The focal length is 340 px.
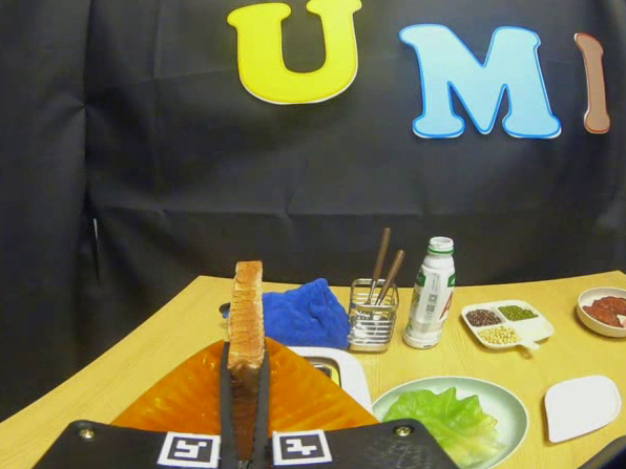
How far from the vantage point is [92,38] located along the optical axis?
2.152 ft

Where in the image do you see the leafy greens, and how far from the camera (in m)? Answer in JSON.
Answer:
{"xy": [446, 421], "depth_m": 0.340}

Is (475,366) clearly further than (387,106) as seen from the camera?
No

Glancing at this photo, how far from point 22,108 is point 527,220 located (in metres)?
1.22

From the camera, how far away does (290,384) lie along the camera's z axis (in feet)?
0.35

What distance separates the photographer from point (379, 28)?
622 millimetres

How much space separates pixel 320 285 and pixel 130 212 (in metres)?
0.56

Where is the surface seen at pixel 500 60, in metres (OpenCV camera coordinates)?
(0.445, -0.419, 0.588)

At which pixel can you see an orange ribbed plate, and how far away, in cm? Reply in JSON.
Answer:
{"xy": [186, 398], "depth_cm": 9.1}

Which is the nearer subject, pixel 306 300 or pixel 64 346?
pixel 306 300

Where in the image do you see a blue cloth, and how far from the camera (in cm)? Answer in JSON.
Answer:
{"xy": [307, 314], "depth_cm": 53.7}

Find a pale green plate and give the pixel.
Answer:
(506,408)

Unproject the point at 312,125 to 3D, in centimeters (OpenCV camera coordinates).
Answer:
(0.5, -26.5, 70.1)

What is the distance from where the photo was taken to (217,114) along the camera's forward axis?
0.71m

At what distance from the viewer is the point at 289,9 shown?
2.065ft

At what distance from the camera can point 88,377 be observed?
1.287ft

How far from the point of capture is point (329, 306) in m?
0.55

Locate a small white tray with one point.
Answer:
[582, 406]

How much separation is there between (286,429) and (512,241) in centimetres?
79.0

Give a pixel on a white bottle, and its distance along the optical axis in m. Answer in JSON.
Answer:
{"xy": [432, 293], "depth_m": 0.493}

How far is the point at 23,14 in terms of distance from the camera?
0.41 metres

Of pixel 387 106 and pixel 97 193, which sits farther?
pixel 97 193

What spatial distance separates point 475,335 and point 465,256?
0.24 metres
